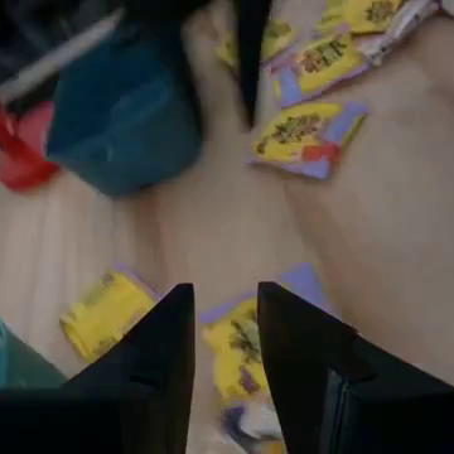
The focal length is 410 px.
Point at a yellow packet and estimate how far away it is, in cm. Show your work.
Location: (97, 320)
Edges: (73, 345), (139, 281)
Size in pixels = √((139 − 73)² + (345 − 281)²) = 92 px
True size ≈ 7.1 cm
Distance = focal length × true size ÷ size in pixels = 410 × 7.1 ÷ 92 = 31.6 cm
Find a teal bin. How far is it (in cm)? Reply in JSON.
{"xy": [122, 133], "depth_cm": 33.9}
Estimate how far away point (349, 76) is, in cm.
34.6
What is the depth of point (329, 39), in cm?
38.7
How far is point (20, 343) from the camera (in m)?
0.273
